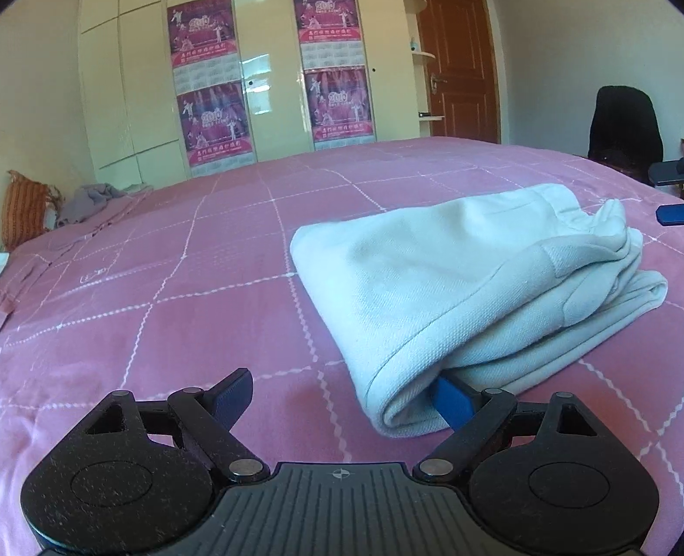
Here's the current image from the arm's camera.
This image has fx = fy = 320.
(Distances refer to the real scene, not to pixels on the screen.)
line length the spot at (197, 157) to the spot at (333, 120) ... 91 cm
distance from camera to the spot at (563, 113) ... 203 cm
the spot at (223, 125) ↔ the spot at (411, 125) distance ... 132 cm
